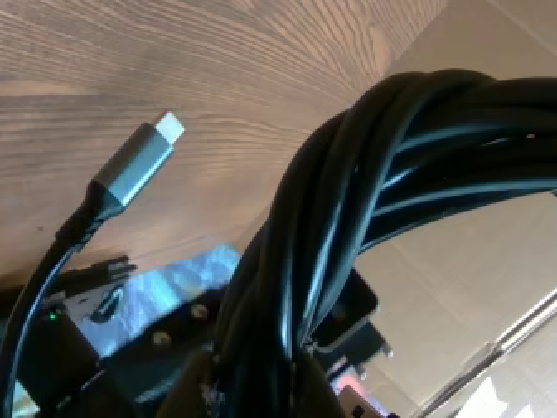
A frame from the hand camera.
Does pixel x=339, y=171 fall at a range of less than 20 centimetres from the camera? yes
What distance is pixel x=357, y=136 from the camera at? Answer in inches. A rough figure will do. Estimated at 3 inches.
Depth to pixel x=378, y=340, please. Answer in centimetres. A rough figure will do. Pixel x=378, y=340 sits about 30 centimetres away.
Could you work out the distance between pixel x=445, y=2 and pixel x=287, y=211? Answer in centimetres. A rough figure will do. Best guess: 85 centimetres.
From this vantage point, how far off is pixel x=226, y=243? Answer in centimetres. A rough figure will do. I'd say 96 centimetres.
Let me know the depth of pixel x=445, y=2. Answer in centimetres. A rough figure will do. I'd say 83 centimetres.
